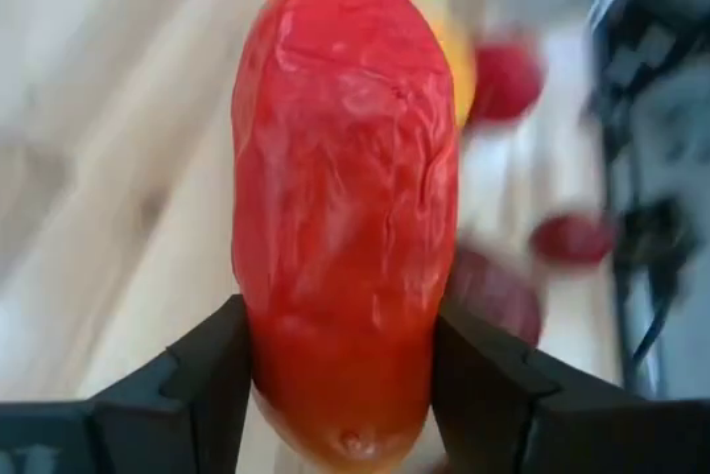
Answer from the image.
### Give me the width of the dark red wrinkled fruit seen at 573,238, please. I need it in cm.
3.4 cm

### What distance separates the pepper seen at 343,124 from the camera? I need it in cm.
8.1 cm

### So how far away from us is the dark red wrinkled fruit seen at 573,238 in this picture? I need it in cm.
27.4 cm

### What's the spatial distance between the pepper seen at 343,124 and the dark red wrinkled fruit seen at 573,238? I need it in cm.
25.7 cm

